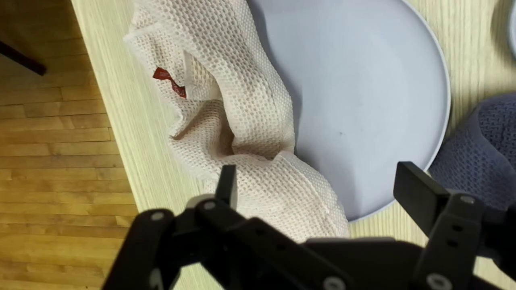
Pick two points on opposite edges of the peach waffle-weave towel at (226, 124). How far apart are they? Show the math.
True size ≈ 12.6 cm
Edge pixels: (172, 150), (290, 95)
Size in the image = √((290 − 172)² + (150 − 95)²) = 130 px
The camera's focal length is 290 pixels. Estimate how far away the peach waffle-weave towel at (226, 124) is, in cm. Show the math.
Distance = focal length × true size / size in the image = 290 × 12.6 / 130 = 28.1 cm
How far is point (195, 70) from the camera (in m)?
0.286
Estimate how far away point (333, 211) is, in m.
0.289
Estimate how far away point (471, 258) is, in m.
0.077
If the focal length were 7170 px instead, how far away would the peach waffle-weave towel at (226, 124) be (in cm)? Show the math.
Distance = focal length × true size / size in the image = 7170 × 12.6 / 130 = 694.9 cm
